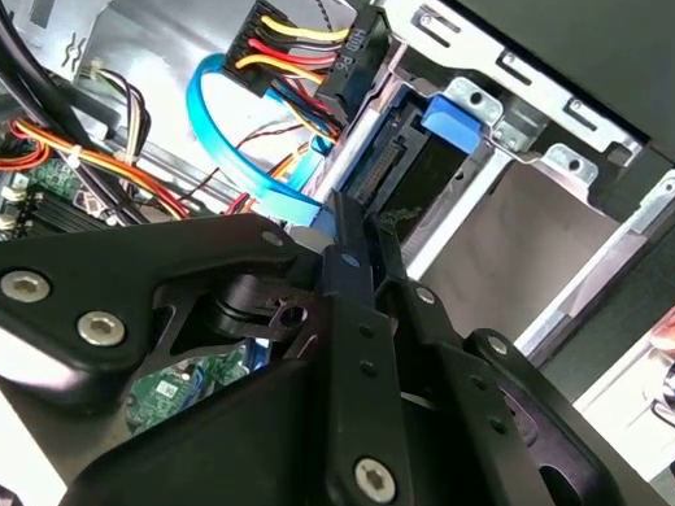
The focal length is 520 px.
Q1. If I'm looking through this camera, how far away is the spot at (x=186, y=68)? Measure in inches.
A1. 11 in

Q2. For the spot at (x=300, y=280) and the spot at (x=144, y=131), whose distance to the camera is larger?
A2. the spot at (x=144, y=131)

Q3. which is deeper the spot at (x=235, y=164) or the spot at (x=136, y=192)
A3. the spot at (x=136, y=192)

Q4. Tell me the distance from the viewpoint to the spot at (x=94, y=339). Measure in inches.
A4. 3 in

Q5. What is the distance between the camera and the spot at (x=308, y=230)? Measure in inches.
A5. 5 in

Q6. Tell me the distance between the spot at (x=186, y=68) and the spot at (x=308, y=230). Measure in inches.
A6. 8 in

